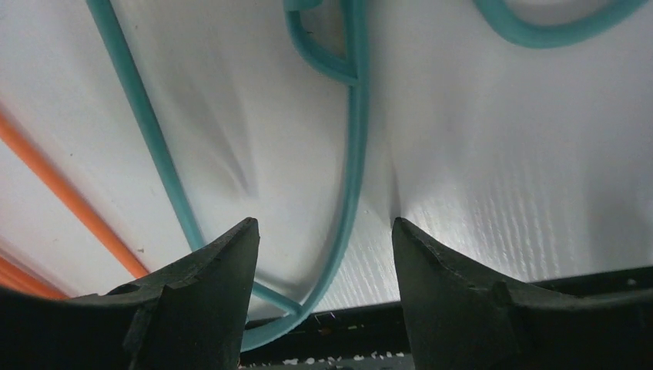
State whether the orange bar @ column 12, row 138 appears left or right of the gripper.
left
Estimate the distance from the camera to the orange bar @ column 12, row 138. Use mm.
158
